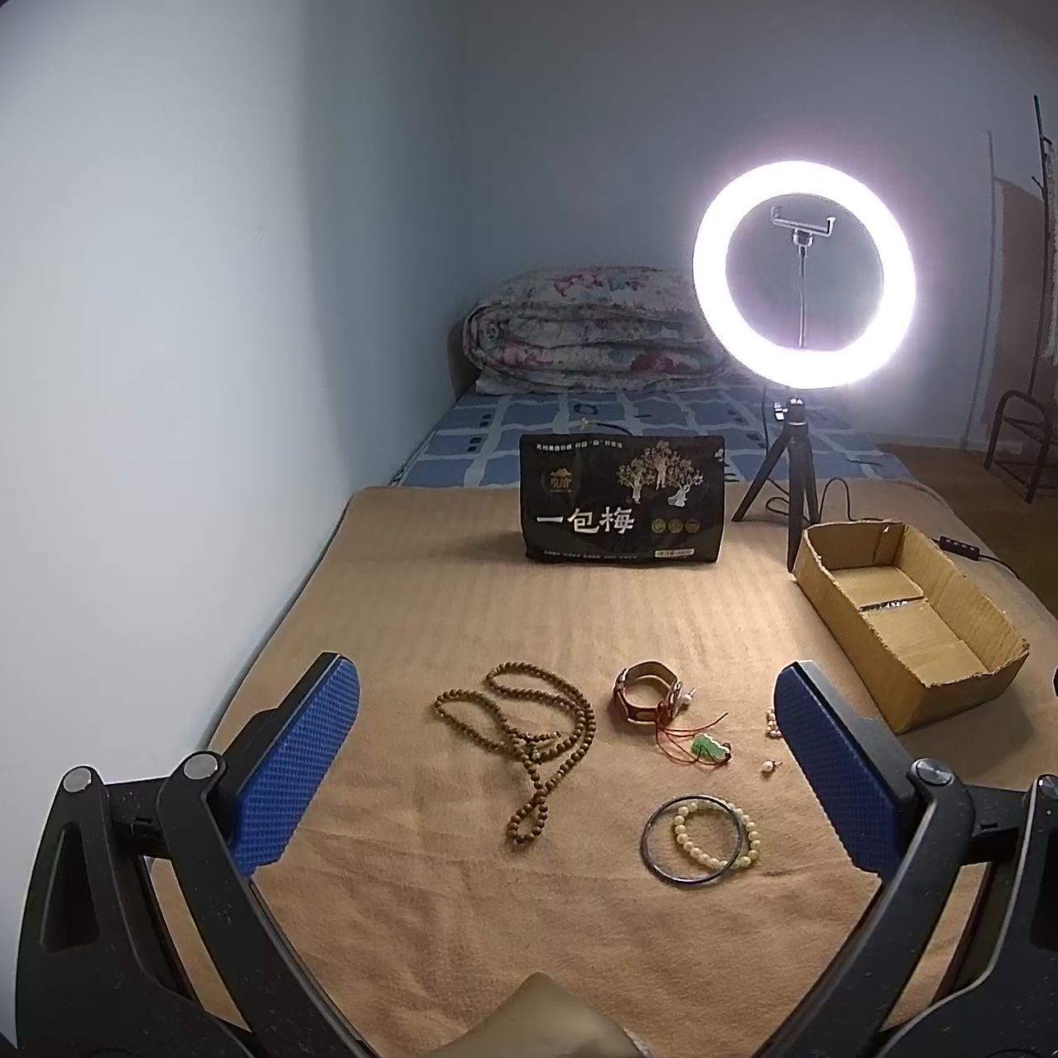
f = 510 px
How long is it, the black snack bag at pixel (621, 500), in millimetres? ~236 millimetres.
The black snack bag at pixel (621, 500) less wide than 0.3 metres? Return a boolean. True
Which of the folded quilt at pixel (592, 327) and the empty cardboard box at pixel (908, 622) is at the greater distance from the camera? The folded quilt.
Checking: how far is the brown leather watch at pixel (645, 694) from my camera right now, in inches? ~16 inches.
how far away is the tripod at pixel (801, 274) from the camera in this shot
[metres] ~0.46 metres.
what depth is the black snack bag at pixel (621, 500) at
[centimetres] ~58 centimetres.
